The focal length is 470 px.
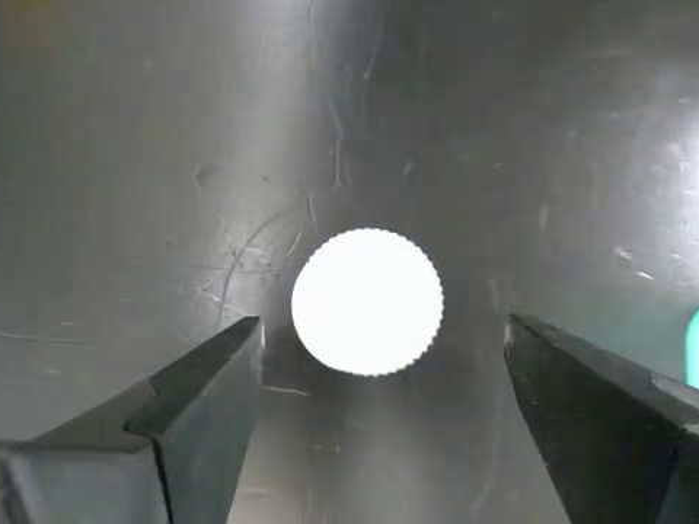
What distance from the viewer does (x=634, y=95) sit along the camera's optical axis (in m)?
0.182

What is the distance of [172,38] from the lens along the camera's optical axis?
16.4cm

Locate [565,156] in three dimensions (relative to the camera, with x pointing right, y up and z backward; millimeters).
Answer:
(80, 39, -175)

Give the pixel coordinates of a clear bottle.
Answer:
(367, 303)

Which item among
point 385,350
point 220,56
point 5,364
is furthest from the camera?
point 220,56

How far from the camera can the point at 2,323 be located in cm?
14.5

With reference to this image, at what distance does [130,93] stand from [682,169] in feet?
0.669

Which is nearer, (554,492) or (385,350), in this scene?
(385,350)

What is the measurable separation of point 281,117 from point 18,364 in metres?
0.115

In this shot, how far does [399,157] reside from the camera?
167mm

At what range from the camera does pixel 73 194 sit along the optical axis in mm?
153

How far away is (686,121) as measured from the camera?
18.4cm

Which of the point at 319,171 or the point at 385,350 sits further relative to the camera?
the point at 319,171

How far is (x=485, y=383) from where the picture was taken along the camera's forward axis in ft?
0.526

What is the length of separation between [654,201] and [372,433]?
0.135m

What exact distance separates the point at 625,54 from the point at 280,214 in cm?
14.9

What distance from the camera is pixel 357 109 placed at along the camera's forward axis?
168 mm

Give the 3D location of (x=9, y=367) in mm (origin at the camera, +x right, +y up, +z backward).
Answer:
(-104, -32, -144)
